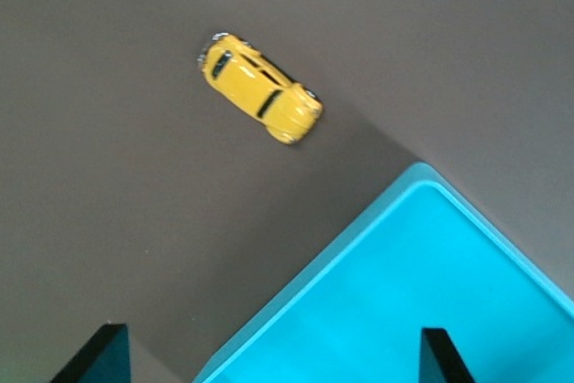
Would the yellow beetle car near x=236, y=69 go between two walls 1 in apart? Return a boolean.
False

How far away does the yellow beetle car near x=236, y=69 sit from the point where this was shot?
Roughly 38.4 cm

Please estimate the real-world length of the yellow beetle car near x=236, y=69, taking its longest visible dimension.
Roughly 10.6 cm

